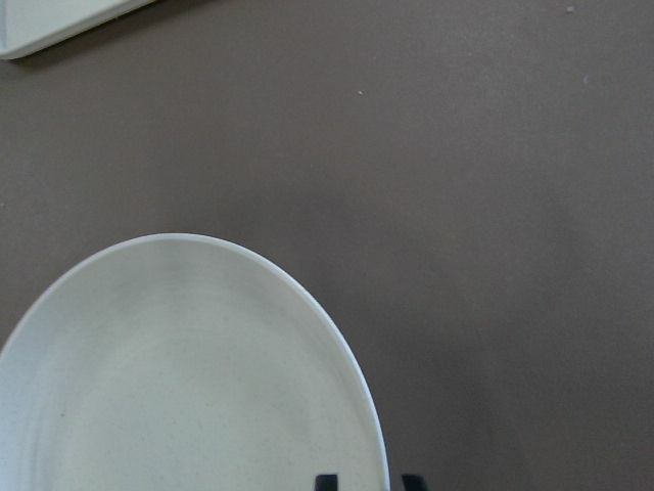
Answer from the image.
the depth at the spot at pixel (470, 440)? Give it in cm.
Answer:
18.9 cm
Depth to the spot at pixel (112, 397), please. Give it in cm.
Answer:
22.7 cm
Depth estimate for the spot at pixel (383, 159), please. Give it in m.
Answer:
0.230 m
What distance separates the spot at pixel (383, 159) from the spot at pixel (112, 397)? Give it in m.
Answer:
0.174 m
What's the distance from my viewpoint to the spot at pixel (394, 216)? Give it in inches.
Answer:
8.7 in
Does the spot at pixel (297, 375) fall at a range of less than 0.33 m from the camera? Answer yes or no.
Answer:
Yes
